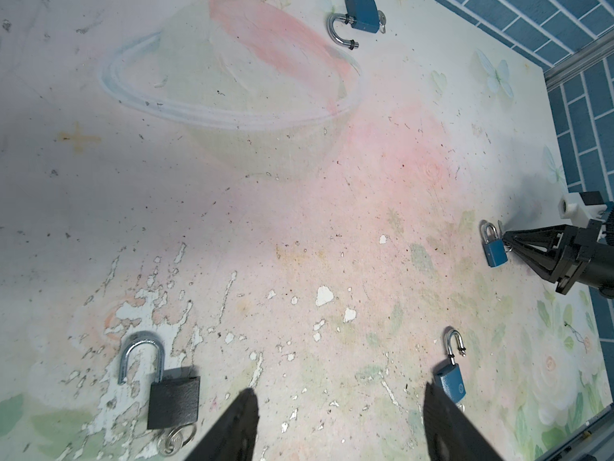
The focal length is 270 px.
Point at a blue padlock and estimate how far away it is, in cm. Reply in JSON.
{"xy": [492, 242], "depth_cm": 41.5}
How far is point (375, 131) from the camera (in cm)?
35.1
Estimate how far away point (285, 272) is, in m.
0.262
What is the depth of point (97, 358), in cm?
18.9
